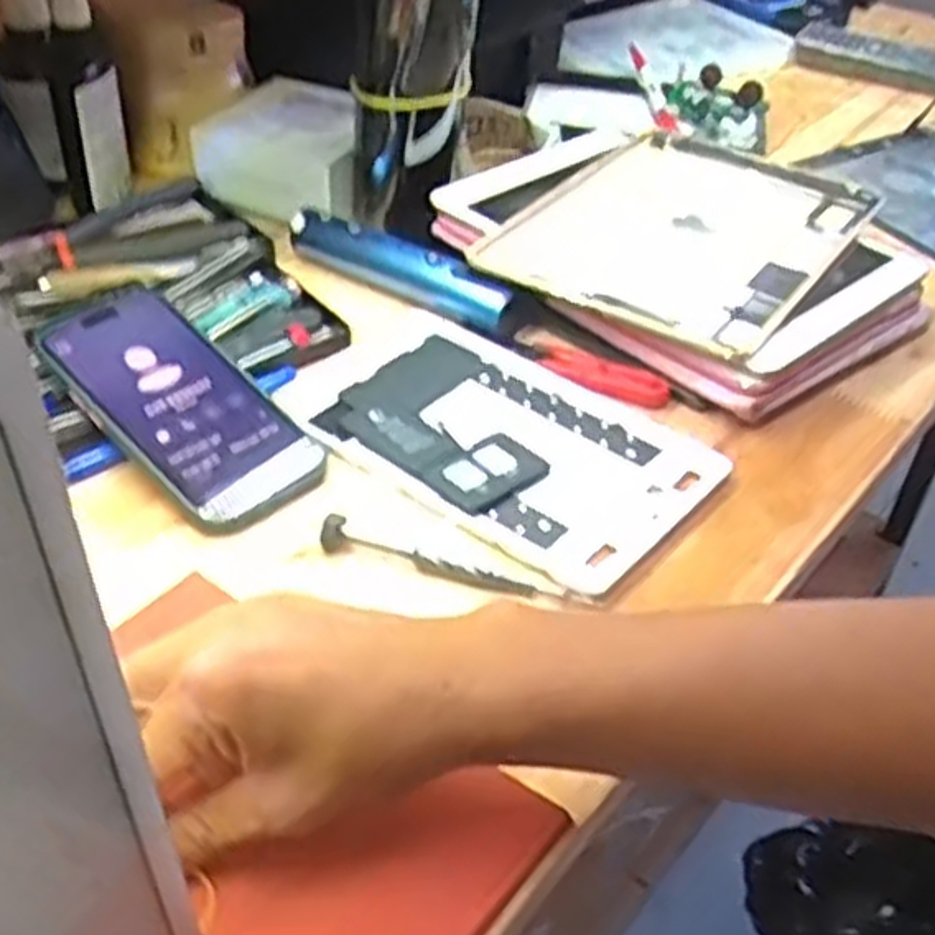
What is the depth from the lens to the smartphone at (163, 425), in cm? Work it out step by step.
Opposite edges: (78, 308), (280, 507)
Physical size parallel to the image plane: about 13.9 cm
Size in the image = sqrt((280 - 78)^2 + (507 - 308)^2) = 284 px
Focal length: about 1120 px
Distance from the camera = focal length * physical size / size in the image = 1120 * 13.9 / 284 = 54.8 cm
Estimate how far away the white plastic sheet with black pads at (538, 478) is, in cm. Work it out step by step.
Opposite edges: (352, 359), (657, 546)
Physical size parallel to the image plane: about 18.0 cm
Size in the image = sqrt((657 - 352)^2 + (546 - 359)^2) = 358 px
Distance from the camera = focal length * physical size / size in the image = 1120 * 18.0 / 358 = 56.3 cm
